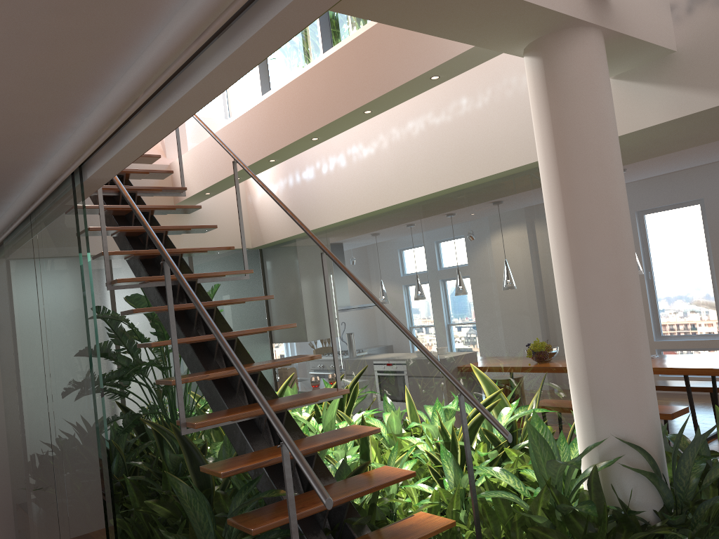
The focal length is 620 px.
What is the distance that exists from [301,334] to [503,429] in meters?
3.84

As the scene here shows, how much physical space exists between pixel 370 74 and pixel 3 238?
2.59 metres

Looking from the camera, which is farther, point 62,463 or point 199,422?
point 62,463

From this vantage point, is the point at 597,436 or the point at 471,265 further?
the point at 471,265

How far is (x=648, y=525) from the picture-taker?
2.32m

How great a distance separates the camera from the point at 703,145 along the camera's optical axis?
511 cm

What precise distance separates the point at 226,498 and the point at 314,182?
9.81 feet

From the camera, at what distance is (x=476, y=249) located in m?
4.17

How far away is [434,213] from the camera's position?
4.45 m

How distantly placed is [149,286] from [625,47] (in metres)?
2.61

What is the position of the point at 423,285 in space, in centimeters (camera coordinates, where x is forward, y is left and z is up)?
(459, -47, -12)

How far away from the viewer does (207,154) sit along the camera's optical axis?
5211 millimetres

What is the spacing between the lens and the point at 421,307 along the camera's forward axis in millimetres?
4614

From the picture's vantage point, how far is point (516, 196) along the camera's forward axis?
3.88 metres

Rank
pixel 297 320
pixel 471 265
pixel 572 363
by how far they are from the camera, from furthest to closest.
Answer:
pixel 297 320 → pixel 471 265 → pixel 572 363

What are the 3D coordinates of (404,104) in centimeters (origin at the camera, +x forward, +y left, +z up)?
(441, -32, 117)

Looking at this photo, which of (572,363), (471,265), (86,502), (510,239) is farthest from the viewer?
(471,265)

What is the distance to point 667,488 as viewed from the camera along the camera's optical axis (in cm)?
235

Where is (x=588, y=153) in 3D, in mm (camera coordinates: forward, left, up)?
(2478, -910, 462)

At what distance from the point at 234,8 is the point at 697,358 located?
5.63 metres

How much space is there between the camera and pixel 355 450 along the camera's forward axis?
3.45m

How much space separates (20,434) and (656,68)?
4.54m

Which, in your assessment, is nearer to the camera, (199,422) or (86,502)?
(199,422)
